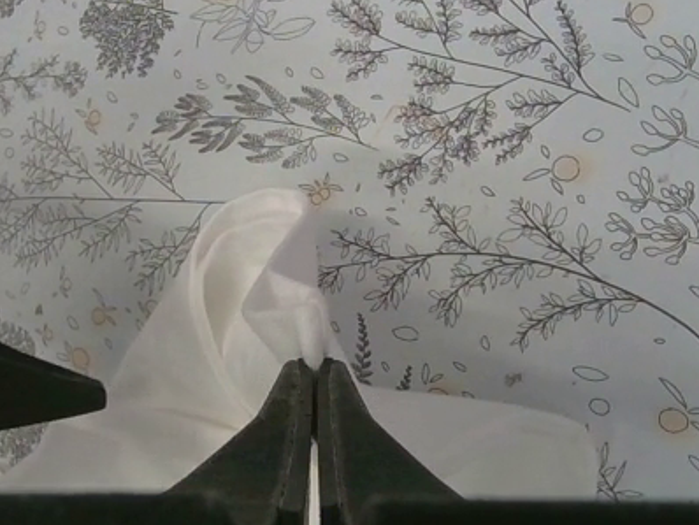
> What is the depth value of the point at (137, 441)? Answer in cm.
It's 31.1cm away.
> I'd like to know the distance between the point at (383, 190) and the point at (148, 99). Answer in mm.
My estimate is 128mm.
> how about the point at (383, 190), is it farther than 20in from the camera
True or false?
false
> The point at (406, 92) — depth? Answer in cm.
Roughly 26.6cm.
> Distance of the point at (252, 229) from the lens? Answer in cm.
Its depth is about 22.8cm.
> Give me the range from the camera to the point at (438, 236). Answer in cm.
25.7cm.
